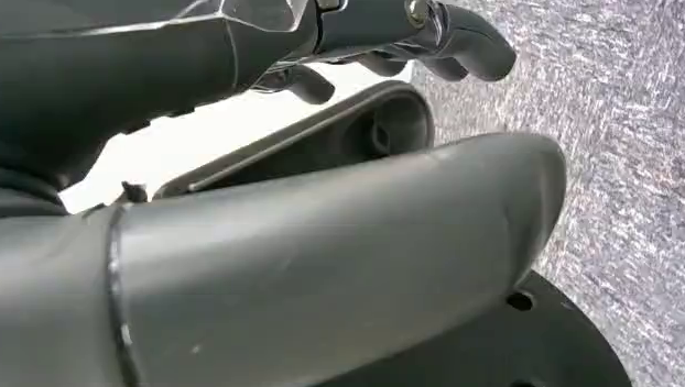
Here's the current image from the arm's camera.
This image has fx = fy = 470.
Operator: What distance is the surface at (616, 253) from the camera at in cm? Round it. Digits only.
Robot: 59
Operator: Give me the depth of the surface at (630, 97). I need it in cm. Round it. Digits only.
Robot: 55
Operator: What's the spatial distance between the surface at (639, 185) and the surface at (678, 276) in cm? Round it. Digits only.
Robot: 12
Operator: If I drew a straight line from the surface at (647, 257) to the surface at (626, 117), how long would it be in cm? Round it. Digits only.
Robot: 18
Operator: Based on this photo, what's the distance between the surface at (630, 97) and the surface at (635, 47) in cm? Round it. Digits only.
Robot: 6
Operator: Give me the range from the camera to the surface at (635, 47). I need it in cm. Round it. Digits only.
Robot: 54
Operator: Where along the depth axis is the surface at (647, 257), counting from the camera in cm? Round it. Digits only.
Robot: 55
